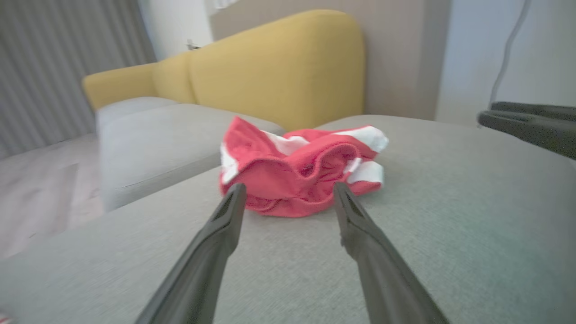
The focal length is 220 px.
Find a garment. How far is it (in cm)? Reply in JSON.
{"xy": [289, 167], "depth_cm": 22.3}
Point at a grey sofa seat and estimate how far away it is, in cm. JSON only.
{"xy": [160, 134], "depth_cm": 73.9}
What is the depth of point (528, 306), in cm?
15.7
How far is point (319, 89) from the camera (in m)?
0.718
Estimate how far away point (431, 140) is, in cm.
41.0
